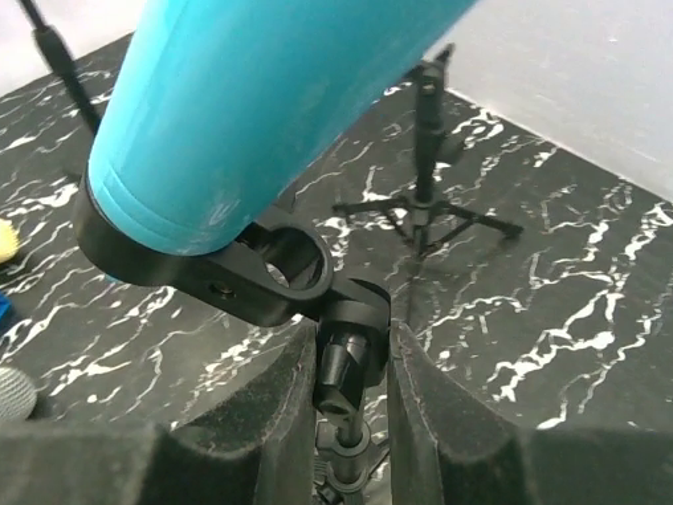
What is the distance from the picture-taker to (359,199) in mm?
537

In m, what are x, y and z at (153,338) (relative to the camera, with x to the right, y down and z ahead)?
(-0.159, 0.075, 0.455)

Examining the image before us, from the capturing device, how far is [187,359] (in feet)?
1.441

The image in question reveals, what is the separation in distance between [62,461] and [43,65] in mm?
869

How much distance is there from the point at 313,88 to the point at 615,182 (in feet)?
1.797

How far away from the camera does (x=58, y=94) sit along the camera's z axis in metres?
0.696

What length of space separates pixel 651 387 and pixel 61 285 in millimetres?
523

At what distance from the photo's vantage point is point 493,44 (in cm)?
55.9

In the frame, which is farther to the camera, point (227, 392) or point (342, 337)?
point (227, 392)

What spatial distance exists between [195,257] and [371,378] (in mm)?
58

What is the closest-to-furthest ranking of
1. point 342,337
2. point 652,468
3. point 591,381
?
1. point 652,468
2. point 342,337
3. point 591,381

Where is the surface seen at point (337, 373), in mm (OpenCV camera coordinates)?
(0, 27, 117)

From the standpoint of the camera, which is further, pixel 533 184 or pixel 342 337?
pixel 533 184

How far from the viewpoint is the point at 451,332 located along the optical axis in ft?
1.425

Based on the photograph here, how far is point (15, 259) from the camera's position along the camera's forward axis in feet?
1.724

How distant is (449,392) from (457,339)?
34.9 cm

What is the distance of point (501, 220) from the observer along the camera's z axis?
48.4cm

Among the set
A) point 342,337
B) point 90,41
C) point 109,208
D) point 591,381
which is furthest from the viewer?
point 90,41

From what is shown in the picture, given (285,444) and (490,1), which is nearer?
(285,444)

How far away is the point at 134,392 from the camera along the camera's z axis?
16.71 inches

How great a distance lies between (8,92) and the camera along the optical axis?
71.2cm

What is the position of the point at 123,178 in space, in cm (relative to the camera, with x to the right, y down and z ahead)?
(-3.4, -1.2, 8.5)

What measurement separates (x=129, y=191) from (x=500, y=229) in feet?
1.423
